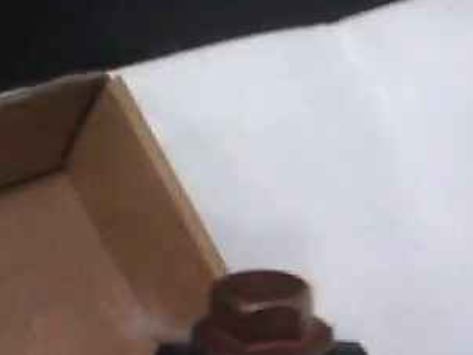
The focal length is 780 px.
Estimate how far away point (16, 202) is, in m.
0.209
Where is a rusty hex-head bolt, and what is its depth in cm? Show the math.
Pixel: (259, 324)
Edge pixels: (205, 318), (316, 318)
Apparent size = 316 - 205 = 111 px
Real size ≈ 1.5 cm
Depth = focal length * real size / apparent size = 780 * 1.5 / 111 = 10.5 cm
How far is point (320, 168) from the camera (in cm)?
25.5
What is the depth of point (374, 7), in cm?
29.5
